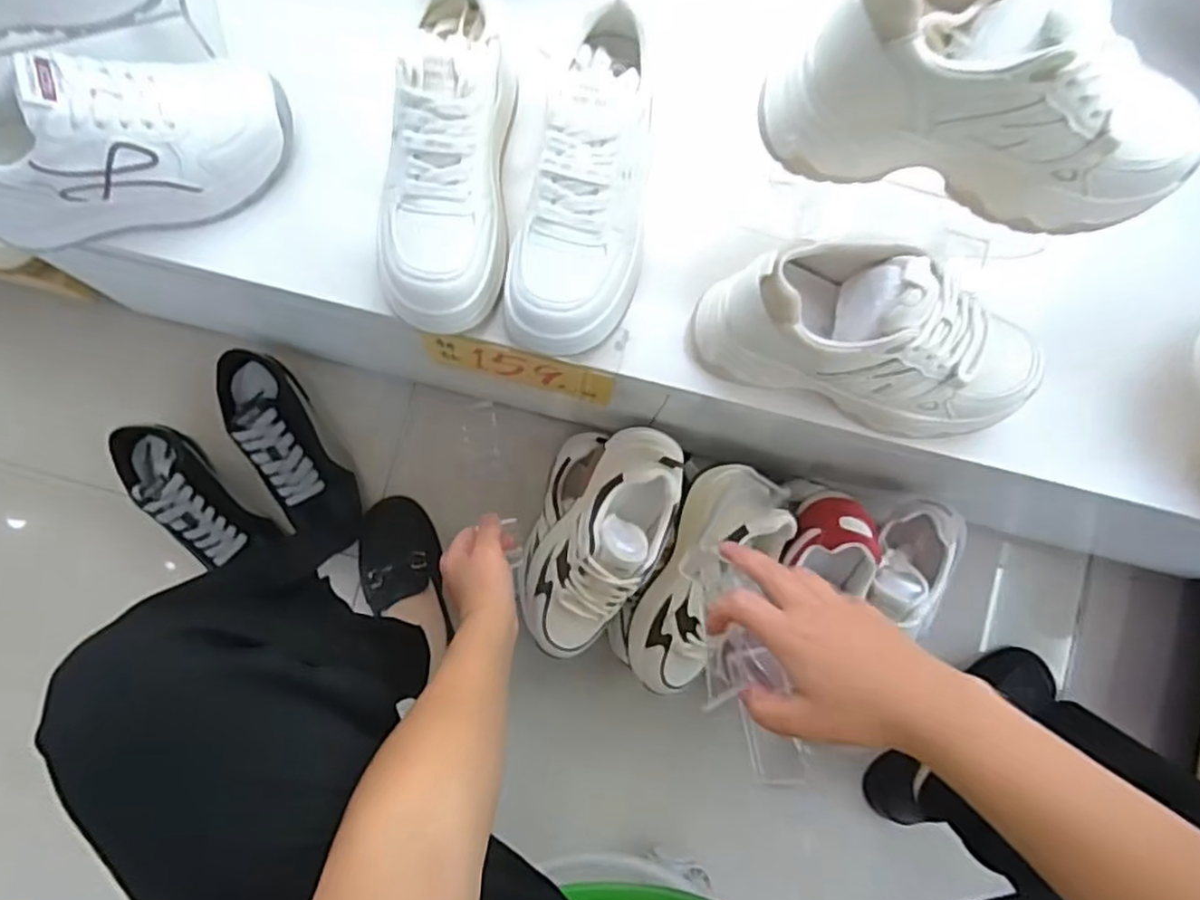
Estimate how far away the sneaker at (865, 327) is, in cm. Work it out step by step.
Edge pixels: (715, 285), (1034, 392)
Physical size across the line of sight ≈ 22.7 cm
Apparent size = √((1034 - 715)² + (392 - 285)²) = 336 px
Focal length ≈ 700 px
Distance = focal length × physical size / apparent size = 700 × 22.7 / 336 = 47.3 cm
